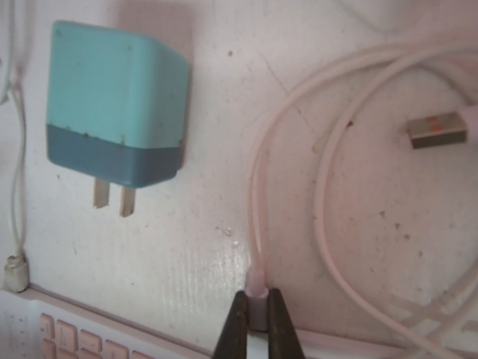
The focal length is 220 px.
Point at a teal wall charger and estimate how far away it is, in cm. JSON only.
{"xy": [115, 104], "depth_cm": 7.1}
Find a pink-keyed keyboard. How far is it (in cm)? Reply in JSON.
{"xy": [56, 342], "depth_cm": 12.9}
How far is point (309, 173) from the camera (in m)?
0.09
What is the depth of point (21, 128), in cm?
11.4
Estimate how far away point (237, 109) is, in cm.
8.7
